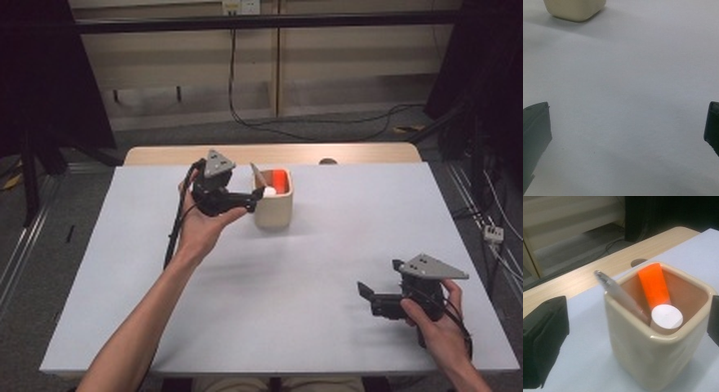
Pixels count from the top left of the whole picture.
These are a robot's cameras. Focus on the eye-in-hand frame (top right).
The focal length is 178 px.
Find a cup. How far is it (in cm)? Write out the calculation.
Location: (575, 9)
Endpoints: (547, 10), (600, 10)
Size in pixels = 600 - 547 = 53 px
Actual size ≈ 8.2 cm
Distance from the camera = focal length × actual size / size in pixels = 178 × 8.2 / 53 = 27.5 cm
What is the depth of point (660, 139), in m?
0.141
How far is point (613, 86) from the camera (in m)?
0.181
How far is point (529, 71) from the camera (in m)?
0.201
